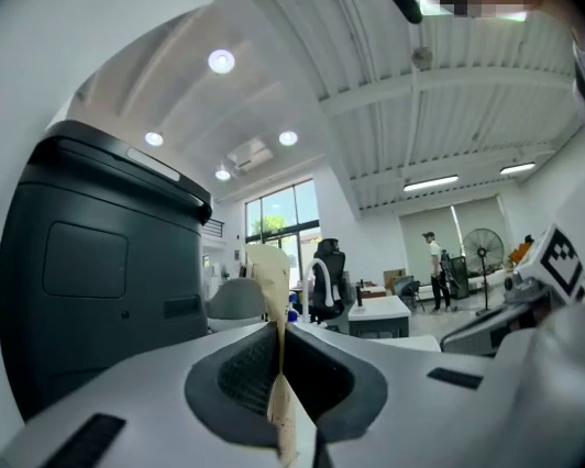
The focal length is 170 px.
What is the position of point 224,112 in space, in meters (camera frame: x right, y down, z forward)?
(-1.597, -3.013, 3.362)

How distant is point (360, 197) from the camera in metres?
4.167

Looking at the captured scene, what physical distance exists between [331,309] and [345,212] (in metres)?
3.914

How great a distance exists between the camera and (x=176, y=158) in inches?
175.63

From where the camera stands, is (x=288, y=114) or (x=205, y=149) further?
(x=205, y=149)

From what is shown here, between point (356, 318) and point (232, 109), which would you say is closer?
point (356, 318)

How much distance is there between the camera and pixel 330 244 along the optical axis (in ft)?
5.821

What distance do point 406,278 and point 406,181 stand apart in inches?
91.58

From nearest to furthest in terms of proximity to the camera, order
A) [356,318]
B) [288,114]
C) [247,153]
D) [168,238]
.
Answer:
[168,238]
[356,318]
[288,114]
[247,153]

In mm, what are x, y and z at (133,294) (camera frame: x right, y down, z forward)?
(-306, 117, 227)

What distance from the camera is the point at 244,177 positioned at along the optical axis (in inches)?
234.08

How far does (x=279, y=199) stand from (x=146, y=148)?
484.4 centimetres

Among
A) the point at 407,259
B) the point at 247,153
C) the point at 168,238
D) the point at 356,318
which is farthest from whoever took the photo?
the point at 247,153

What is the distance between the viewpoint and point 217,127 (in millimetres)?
3789

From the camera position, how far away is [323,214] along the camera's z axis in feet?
17.209

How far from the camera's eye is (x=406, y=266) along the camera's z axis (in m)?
4.107

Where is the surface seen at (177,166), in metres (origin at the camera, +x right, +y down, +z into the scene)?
(-3.799, -2.322, 4.606)

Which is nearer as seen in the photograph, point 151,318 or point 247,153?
point 151,318

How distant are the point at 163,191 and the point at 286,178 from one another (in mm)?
5940

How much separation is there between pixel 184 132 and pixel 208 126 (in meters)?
0.754

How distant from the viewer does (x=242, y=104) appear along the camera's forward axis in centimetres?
323.2

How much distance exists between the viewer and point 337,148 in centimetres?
214.0

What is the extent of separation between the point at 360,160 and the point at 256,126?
9.532 feet
